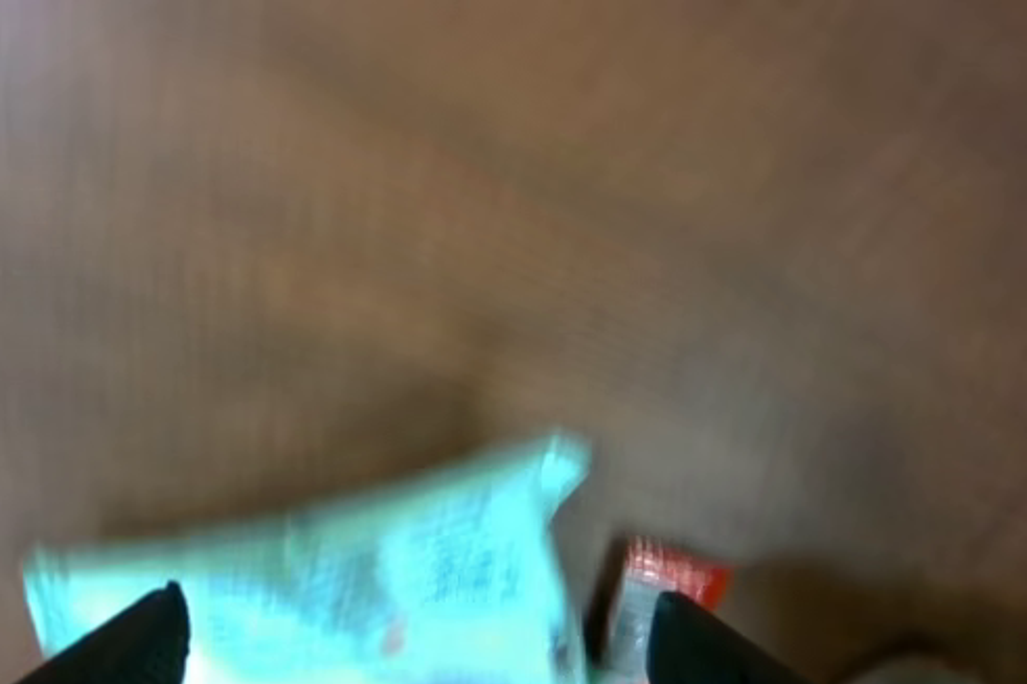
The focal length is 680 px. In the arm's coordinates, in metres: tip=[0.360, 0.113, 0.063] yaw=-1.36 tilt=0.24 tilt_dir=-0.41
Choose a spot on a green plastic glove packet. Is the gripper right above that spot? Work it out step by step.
Green plastic glove packet: at (390, 639)
Going straight down, the gripper lands at: (376, 447)
Offset right in the image ≈ 0.003 m
Offset up in the image ≈ -0.050 m
Image right, in the arm's axes = (cos(yaw), sin(yaw)) = (cos(-1.36), sin(-1.36)) = (0.209, -0.978)
Image up, in the arm's axes = (-sin(yaw), cos(yaw)) = (0.978, 0.209)
Move = offset right * image right + offset up * image up = 0.003 * (0.209, -0.978) + (-0.050) * (0.978, 0.209) = (-0.048, -0.013) m
Goal = tip + move = (0.360, 0.113) + (-0.048, -0.013) = (0.312, 0.100) m
Length of the move = sqrt((-0.048)^2 + (-0.013)^2) = 0.050 m
Lined up (within 0.02 m)? 0.050 >= 0.02, so no
